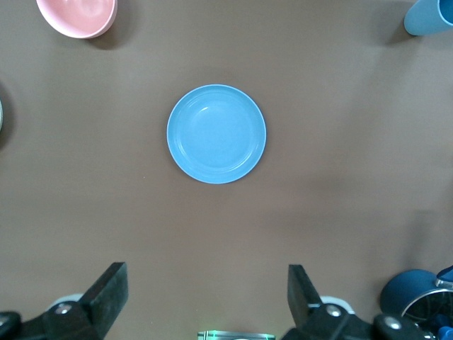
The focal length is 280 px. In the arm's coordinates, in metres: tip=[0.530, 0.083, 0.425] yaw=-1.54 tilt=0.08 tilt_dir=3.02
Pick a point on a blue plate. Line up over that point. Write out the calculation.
Blue plate: at (216, 127)
Going straight down, the gripper lands at: (223, 160)
Gap right in the image ~ -0.015 m
Gap up in the image ~ 0.067 m
Image right, in the arm's axes = (cos(yaw), sin(yaw)) = (cos(-1.54), sin(-1.54)) = (0.031, -1.000)
Image up, in the arm's axes = (-sin(yaw), cos(yaw)) = (1.000, 0.031)
Move = gap right * image right + gap up * image up = -0.015 * (0.031, -1.000) + 0.067 * (1.000, 0.031) = (0.067, 0.017) m
Goal = tip + move = (0.530, 0.083) + (0.067, 0.017) = (0.597, 0.100) m
Length of the move = sqrt(0.067**2 + 0.017**2) = 0.069 m
Already lined up (within 0.02 m)? 0.069 >= 0.02, so no
